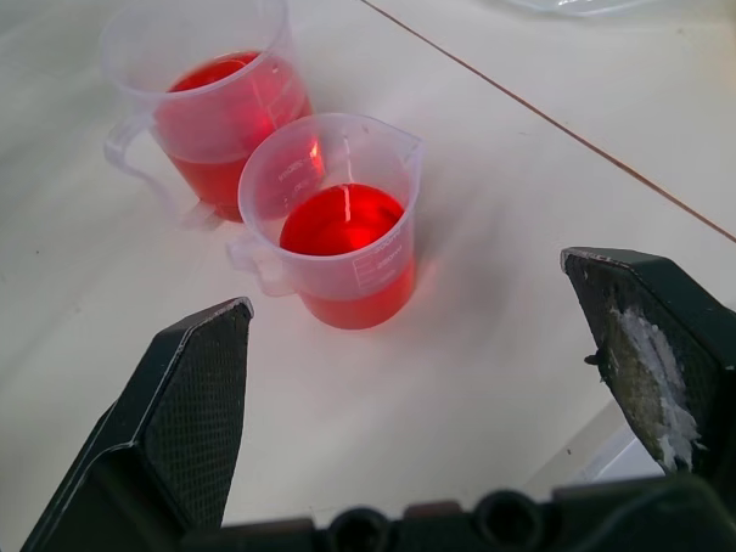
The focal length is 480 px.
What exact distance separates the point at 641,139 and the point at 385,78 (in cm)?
17.6

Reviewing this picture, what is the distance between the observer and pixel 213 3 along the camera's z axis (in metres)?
0.260

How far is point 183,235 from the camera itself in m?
0.291

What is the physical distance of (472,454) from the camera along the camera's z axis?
223mm

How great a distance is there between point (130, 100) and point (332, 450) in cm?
19.1

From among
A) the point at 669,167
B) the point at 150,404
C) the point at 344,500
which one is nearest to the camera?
the point at 150,404

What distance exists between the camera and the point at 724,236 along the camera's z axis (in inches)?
10.46

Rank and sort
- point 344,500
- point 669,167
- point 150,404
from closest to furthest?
point 150,404 → point 344,500 → point 669,167

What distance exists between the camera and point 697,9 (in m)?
0.332

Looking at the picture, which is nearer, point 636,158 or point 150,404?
point 150,404

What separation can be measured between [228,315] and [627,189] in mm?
274

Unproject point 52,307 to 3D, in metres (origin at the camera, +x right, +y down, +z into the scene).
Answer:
(-0.187, 0.018, 0.280)

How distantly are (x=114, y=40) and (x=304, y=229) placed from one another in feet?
0.437

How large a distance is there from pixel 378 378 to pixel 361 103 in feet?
0.635

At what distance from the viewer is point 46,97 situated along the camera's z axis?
365mm

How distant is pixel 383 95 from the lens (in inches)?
13.18

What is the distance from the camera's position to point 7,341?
27.2 cm

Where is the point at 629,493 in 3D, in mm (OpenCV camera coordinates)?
(27, 23, 50)

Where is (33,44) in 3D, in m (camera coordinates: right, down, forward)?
(-0.286, -0.198, 0.398)

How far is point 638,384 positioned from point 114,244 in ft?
0.981

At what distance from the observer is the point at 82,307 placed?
0.278 meters

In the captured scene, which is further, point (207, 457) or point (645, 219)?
point (645, 219)

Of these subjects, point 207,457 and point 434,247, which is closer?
point 207,457
